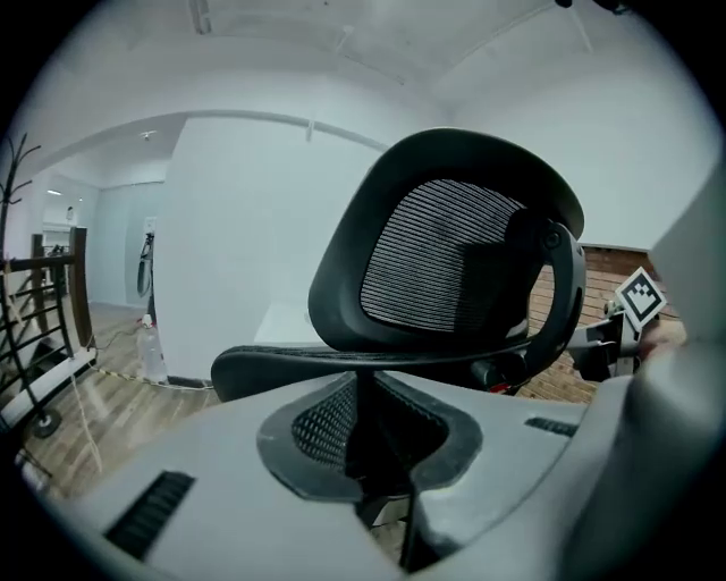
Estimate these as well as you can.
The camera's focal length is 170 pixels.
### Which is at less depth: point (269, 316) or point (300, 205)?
point (269, 316)

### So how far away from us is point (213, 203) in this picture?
87 cm

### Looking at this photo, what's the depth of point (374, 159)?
126 cm

